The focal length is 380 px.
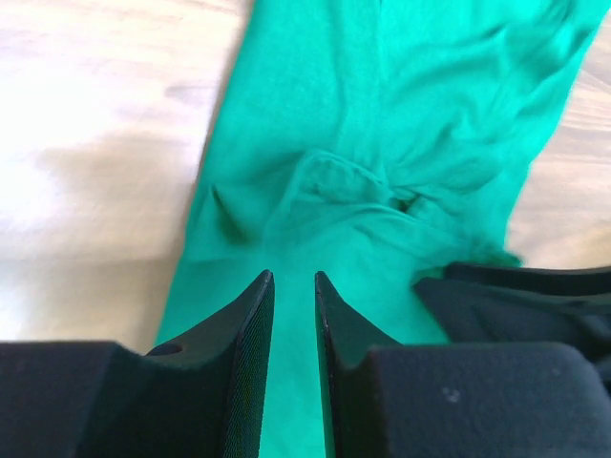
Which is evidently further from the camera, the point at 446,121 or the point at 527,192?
the point at 527,192

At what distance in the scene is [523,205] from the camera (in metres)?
0.29

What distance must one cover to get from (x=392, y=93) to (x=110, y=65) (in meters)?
0.15

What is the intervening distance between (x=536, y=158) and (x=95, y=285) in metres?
0.31

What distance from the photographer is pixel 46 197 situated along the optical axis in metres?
0.15

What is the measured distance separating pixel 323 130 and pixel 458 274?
0.13 meters

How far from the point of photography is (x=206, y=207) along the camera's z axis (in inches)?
6.93

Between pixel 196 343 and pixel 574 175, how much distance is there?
352 millimetres

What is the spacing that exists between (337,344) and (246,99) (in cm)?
13.7

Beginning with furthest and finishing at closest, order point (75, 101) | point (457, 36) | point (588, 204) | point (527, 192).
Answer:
point (588, 204)
point (527, 192)
point (457, 36)
point (75, 101)

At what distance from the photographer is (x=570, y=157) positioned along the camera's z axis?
308 millimetres

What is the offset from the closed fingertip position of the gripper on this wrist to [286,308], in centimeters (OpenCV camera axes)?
(-0.5, 2.3, 5.9)

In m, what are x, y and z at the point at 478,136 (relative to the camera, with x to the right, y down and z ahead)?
(0.117, -0.066, 0.254)

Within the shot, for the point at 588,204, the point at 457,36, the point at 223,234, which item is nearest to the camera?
the point at 223,234

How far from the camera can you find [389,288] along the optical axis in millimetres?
239

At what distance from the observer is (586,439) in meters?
0.03

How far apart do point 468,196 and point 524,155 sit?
0.212 feet

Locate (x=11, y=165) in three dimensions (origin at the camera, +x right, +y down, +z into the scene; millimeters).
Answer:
(-113, -26, 141)

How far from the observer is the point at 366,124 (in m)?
0.21

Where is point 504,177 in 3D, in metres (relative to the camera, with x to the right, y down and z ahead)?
(0.144, -0.041, 0.271)

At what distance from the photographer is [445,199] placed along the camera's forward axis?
24.5 cm

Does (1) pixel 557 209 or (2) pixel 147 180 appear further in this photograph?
(1) pixel 557 209

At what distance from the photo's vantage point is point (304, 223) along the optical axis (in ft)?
0.66

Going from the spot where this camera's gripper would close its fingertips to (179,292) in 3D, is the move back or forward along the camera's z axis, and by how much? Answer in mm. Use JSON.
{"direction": "forward", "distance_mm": 29}

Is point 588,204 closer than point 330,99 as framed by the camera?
No

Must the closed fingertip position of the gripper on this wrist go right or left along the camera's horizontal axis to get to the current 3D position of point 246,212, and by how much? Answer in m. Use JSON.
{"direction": "left", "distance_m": 0.024}

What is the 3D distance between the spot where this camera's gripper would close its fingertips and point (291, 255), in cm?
5.5
